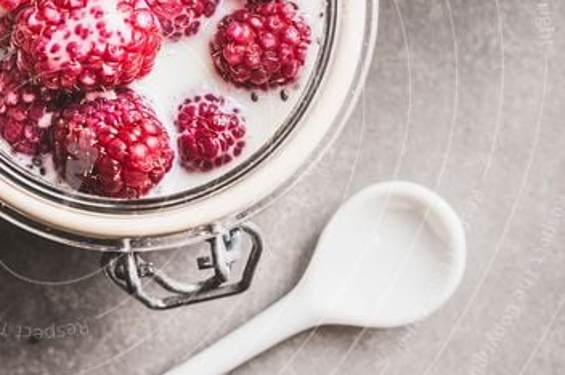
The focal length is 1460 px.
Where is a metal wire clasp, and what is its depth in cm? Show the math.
Position in the image: (185, 290)
Opposite edges: (114, 282), (260, 257)
Size in the image = √((260 − 114)² + (282 − 257)²) = 148 px
Actual size ≈ 3.0 cm
Depth = focal length × actual size / size in the image = 1460 × 3.0 / 148 = 29.6 cm
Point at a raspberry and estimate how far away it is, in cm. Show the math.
Position in the image: (87, 32)
Opposite edges: (13, 47), (156, 20)
Size in the image = √((156 − 13)² + (47 − 20)²) = 146 px
Actual size ≈ 2.6 cm
Depth = focal length × actual size / size in the image = 1460 × 2.6 / 146 = 26.0 cm
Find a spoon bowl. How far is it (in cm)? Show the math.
Position in the image: (386, 258)
Opposite edges: (313, 305), (455, 213)
Size in the image = √((455 − 313)² + (305 − 213)²) = 169 px
Actual size ≈ 3.7 cm
Depth = focal length × actual size / size in the image = 1460 × 3.7 / 169 = 32.0 cm
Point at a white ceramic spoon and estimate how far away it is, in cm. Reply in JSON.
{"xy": [334, 287], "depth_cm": 32.2}
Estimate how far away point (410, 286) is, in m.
0.324
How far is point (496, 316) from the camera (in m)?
0.330
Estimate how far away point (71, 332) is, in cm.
32.8
